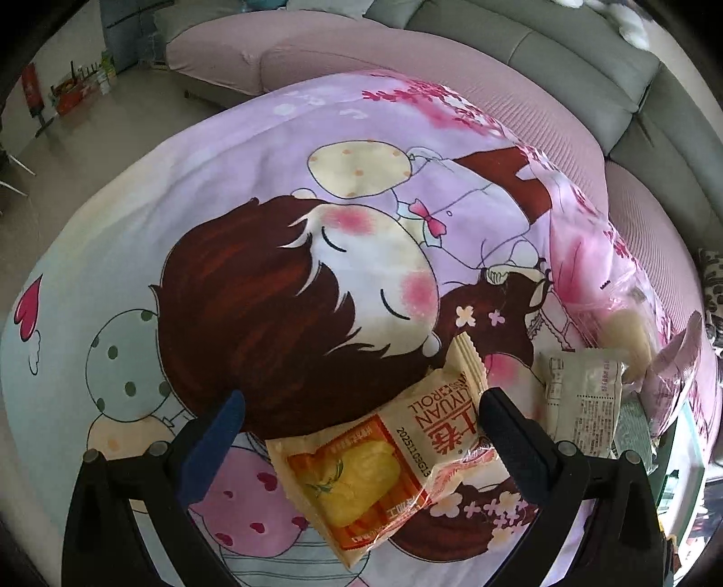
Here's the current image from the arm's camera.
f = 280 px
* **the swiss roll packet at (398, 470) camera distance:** 0.089 m
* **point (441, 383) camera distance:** 0.110 m
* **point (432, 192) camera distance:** 0.164 m
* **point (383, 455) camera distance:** 0.092 m
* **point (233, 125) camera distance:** 0.171 m
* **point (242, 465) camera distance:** 0.101 m
